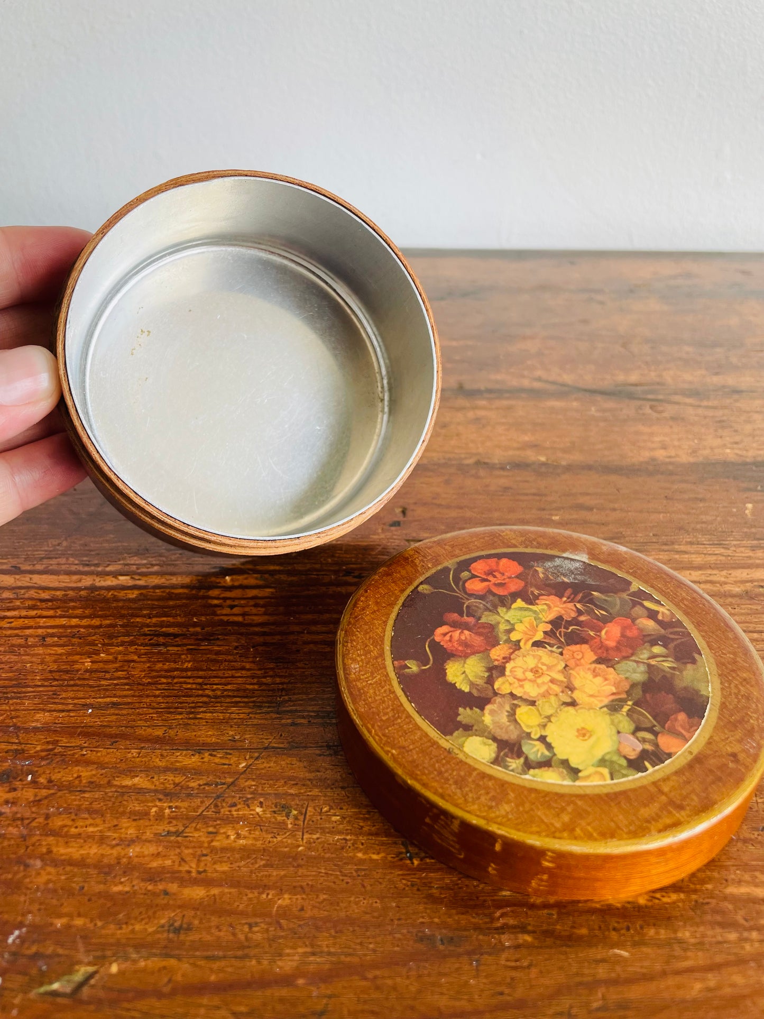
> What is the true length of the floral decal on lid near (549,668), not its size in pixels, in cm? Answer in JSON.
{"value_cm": 7.2}
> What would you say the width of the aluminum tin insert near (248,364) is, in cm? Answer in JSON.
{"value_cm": 9.8}
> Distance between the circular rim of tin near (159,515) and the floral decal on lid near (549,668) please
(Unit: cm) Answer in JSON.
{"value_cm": 9.4}
